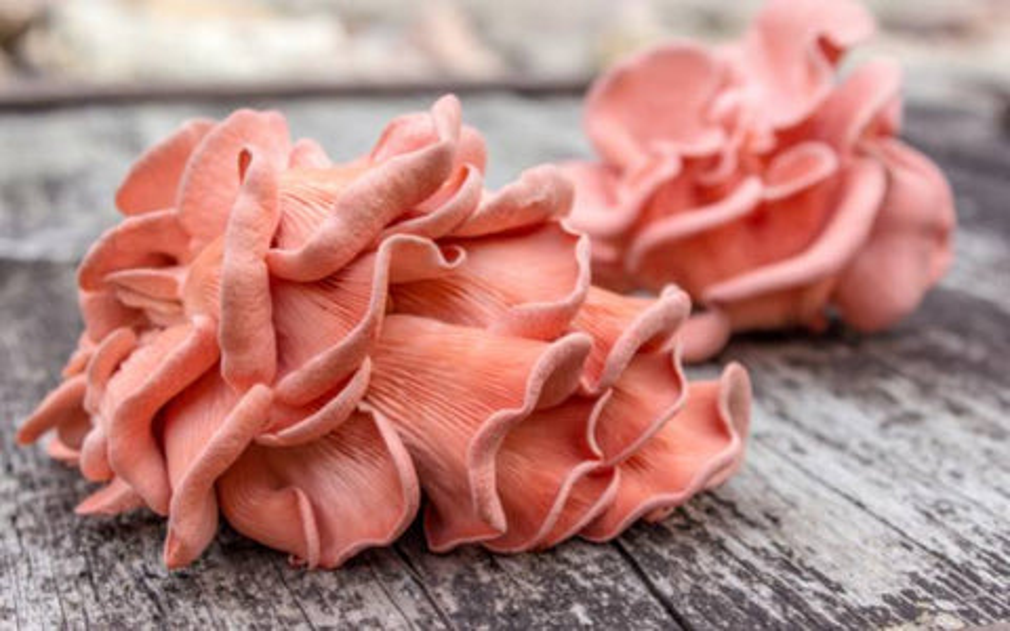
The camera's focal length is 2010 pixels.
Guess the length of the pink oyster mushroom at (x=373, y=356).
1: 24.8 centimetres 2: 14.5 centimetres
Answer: 2: 14.5 centimetres
